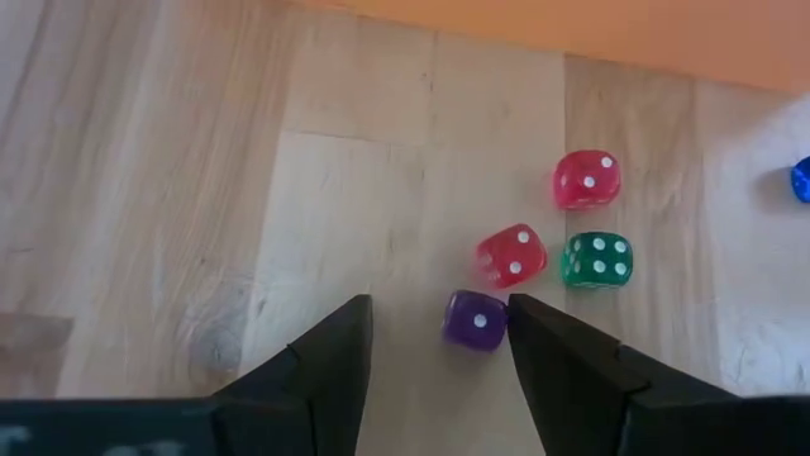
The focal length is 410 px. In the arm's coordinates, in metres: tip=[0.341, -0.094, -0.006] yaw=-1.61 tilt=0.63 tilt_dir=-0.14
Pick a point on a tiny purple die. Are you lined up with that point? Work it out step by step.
Tiny purple die: at (475, 321)
Spot straight below the gripper: (445, 304)
Error right in the picture ~ 0.006 m
Error up in the picture ~ -0.005 m
Picture right, in the arm's axes = (cos(yaw), sin(yaw)) = (cos(-1.61), sin(-1.61)) = (-0.039, -0.999)
Picture up, in the arm's axes = (-sin(yaw), cos(yaw)) = (0.999, -0.039)
Move = error right * picture right + error up * picture up = 0.006 * (-0.039, -0.999) + (-0.005) * (0.999, -0.039) = (-0.005, -0.006) m
New position = tip + move = (0.341, -0.094) + (-0.005, -0.006) = (0.336, -0.100) m
Length of the move = sqrt((-0.005)**2 + (-0.006)**2) = 0.008 m
Lined up (within 0.02 m)? 0.008 < 0.02, so yes
